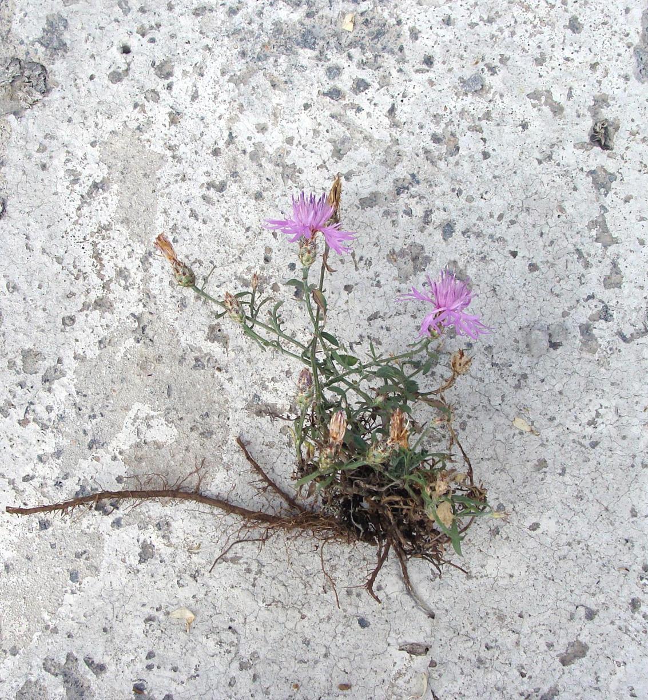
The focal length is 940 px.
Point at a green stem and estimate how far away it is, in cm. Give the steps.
Location: (254, 323)
Opposite edges: (189, 288), (303, 351)
Size in the image = sqrt((303 - 189)^2 + (351 - 288)^2) = 130 px
Actual size ≈ 4.0 cm
Distance = focal length * actual size / size in the image = 940 * 4.0 / 130 = 28.9 cm
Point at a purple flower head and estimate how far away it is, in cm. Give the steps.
Location: (448, 307)
Opposite edges: (412, 287), (480, 335)
Size in the image = sqrt((480 - 412)^2 + (335 - 287)^2) = 83 px
Actual size ≈ 2.6 cm
Distance = focal length * actual size / size in the image = 940 * 2.6 / 83 = 29.4 cm
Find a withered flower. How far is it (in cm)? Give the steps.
Location: (175, 263)
Opposite edges: (158, 236), (191, 286)
Size in the image = sqrt((191 - 158)^2 + (286 - 236)^2) = 60 px
Actual size ≈ 1.9 cm
Distance = focal length * actual size / size in the image = 940 * 1.9 / 60 = 29.8 cm
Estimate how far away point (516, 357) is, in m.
0.344
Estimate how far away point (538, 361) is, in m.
0.343
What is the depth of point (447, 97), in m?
0.349
